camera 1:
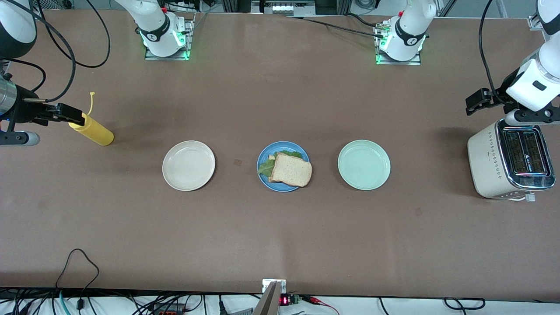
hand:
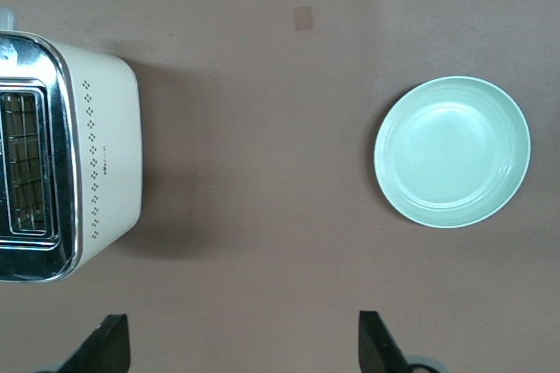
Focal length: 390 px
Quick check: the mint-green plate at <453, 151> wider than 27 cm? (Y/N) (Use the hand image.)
N
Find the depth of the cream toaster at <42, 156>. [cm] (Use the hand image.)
37.1 cm from the camera.
